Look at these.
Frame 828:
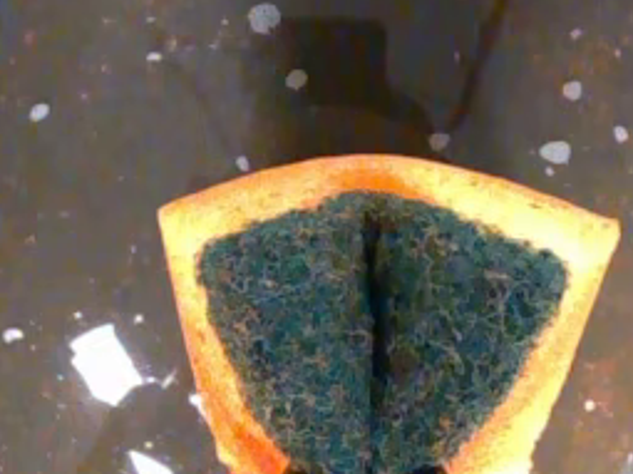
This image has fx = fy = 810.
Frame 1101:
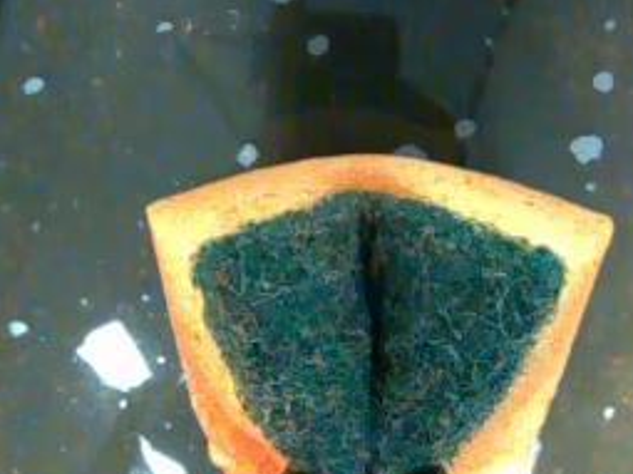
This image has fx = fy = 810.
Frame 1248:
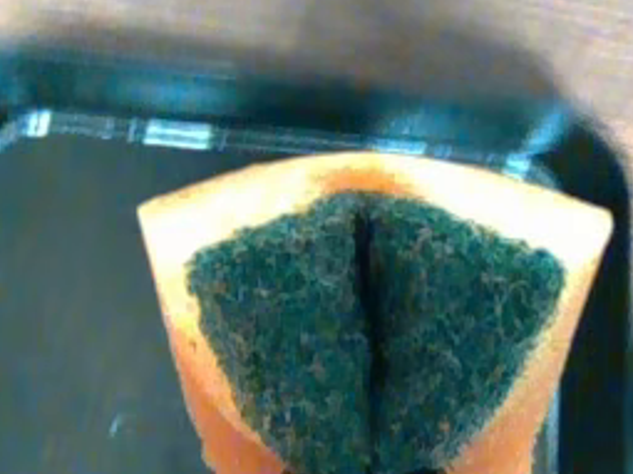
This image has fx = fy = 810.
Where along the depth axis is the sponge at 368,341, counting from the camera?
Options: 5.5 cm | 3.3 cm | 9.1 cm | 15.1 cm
9.1 cm
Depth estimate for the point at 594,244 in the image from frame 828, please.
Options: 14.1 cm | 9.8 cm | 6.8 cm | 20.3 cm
9.8 cm
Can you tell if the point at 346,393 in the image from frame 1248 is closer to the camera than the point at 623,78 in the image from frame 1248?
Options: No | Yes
Yes
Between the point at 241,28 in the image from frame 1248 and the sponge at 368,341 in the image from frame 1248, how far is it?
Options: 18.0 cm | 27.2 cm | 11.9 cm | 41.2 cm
18.0 cm
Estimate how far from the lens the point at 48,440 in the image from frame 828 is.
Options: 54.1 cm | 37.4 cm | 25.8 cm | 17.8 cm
17.8 cm
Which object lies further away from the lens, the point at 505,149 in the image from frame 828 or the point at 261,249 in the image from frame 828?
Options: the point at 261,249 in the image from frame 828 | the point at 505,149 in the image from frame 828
the point at 505,149 in the image from frame 828
